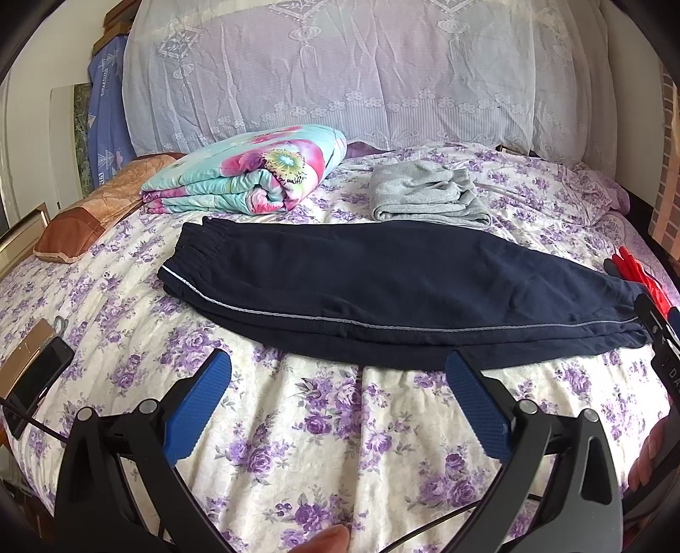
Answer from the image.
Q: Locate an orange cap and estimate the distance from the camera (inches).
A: orange cap not visible
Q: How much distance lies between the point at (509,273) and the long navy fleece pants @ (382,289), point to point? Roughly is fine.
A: ~7 in
